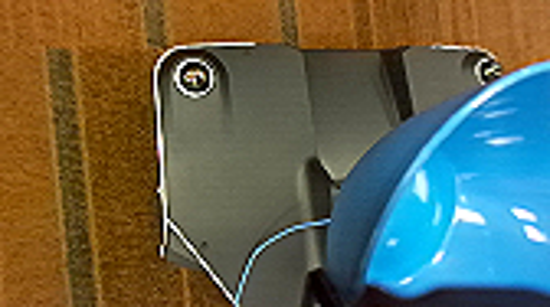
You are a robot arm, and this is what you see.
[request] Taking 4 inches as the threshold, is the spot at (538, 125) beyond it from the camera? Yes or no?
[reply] Yes
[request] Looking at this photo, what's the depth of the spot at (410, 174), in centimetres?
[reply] Around 10 centimetres
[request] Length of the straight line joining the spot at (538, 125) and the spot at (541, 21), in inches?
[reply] Around 51 inches
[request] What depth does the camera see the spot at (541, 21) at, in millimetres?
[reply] Around 1039 millimetres
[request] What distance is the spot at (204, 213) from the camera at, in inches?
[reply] Around 16 inches
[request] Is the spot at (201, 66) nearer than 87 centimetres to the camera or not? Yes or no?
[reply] Yes
